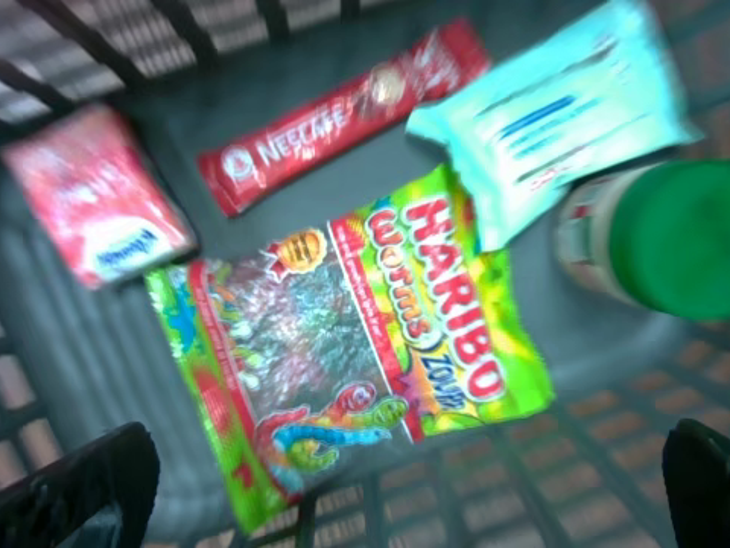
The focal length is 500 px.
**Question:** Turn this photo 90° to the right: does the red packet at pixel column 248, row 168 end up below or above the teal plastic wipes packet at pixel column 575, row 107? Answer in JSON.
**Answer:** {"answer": "above"}

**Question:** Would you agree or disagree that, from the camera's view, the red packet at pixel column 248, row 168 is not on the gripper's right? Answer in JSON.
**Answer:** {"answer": "agree"}

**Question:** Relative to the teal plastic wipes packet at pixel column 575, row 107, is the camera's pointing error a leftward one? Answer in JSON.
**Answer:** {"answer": "yes"}

